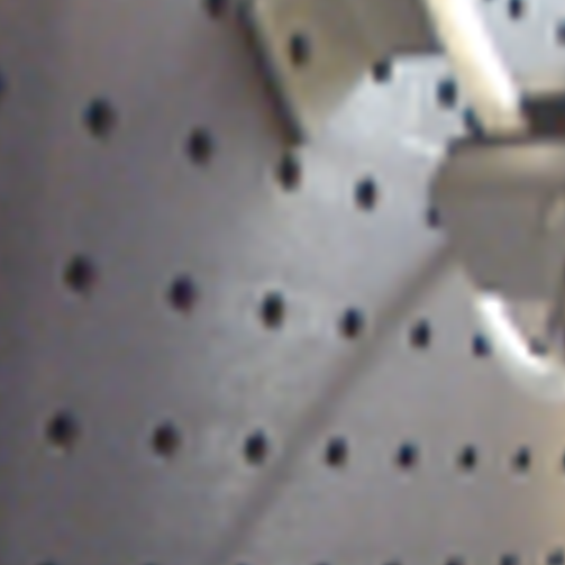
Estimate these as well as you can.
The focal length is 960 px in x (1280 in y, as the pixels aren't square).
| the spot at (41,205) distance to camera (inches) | 7.3 |
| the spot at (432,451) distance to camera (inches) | 10.2 |
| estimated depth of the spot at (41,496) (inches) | 7.5 |
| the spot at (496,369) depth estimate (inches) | 10.7 |
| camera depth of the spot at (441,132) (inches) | 9.8 |
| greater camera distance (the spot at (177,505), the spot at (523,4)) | spot at (523,4) |
